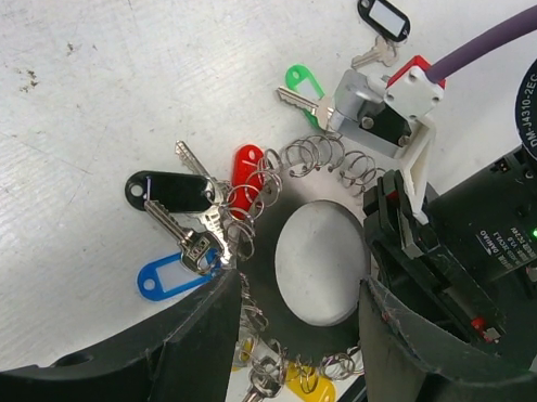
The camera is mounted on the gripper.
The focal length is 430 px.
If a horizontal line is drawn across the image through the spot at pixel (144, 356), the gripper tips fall above it.
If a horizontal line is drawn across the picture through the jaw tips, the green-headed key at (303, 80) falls above it.
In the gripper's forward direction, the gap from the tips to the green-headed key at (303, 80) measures 18.6 cm.
